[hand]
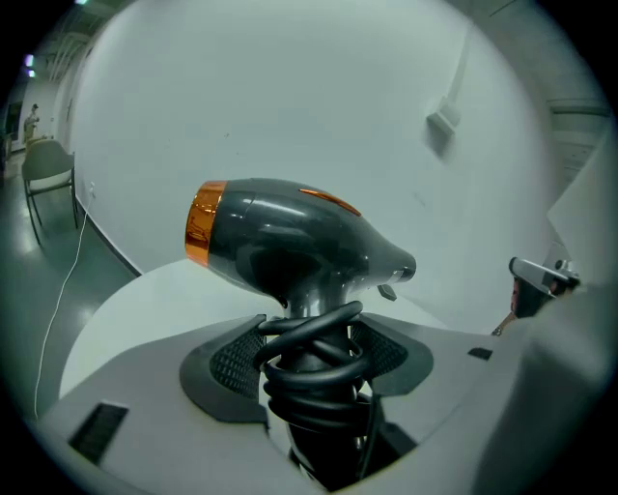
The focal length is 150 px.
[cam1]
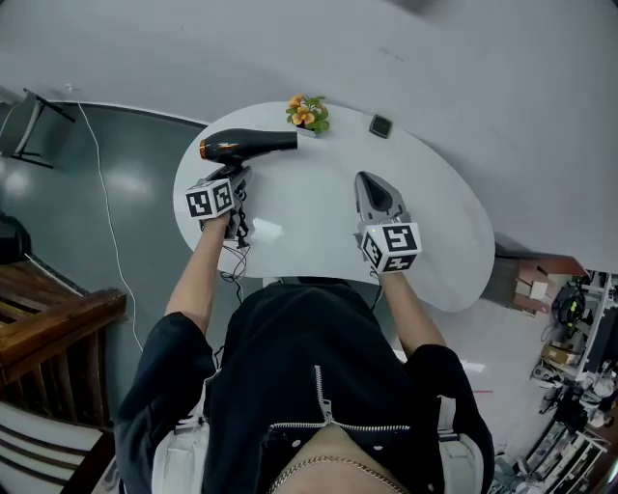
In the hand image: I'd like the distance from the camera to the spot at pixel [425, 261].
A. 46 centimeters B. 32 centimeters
A
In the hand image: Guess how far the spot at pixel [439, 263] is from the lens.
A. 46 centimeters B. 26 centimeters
A
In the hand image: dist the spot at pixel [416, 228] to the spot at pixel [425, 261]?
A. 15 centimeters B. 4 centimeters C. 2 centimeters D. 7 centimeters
A
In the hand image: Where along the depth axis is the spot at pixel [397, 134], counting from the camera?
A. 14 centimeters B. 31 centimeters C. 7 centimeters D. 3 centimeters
B
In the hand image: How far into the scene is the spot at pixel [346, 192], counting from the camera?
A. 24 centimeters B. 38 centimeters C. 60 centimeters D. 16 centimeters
B
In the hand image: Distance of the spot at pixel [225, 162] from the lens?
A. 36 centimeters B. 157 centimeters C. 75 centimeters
A
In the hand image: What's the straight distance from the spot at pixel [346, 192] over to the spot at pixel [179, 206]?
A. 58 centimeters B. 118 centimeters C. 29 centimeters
A
